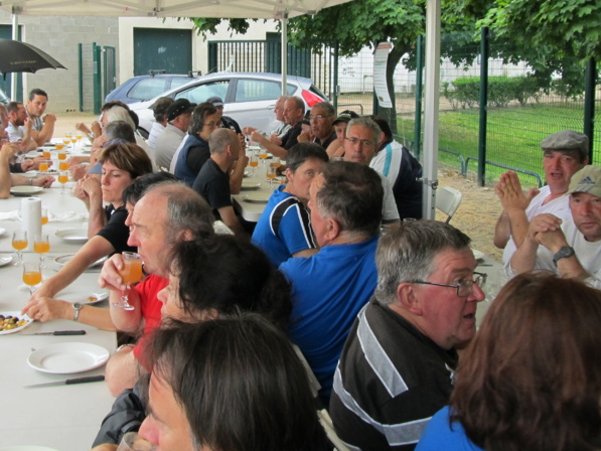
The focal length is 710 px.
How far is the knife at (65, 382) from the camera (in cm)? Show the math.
Edges: (26, 386), (104, 377)
True size parallel to the image plane ≈ 24.7 cm
Size in pixels = √((104 − 26)² + (386 − 377)²) = 79 px
Depth = focal length × true size / size in pixels = 710 × 24.7 / 79 = 222.0 cm
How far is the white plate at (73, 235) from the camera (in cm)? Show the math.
Edges: (55, 236), (87, 233)
True size parallel to the image plane ≈ 18.8 cm
Size in pixels = √((87 − 55)² + (236 − 233)²) = 32 px
Depth = focal length × true size / size in pixels = 710 × 18.8 / 32 = 417.1 cm
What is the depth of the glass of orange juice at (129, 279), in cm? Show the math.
Edges: (131, 252), (131, 310)
True size parallel to the image plane ≈ 21.6 cm
Size in pixels = 310 − 252 = 58 px
Depth = focal length × true size / size in pixels = 710 × 21.6 / 58 = 264.4 cm
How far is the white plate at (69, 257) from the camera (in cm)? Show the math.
Edges: (53, 260), (102, 261)
True size parallel to the image plane ≈ 24.3 cm
Size in pixels = √((102 − 53)² + (261 − 260)²) = 49 px
Depth = focal length × true size / size in pixels = 710 × 24.3 / 49 = 352.1 cm
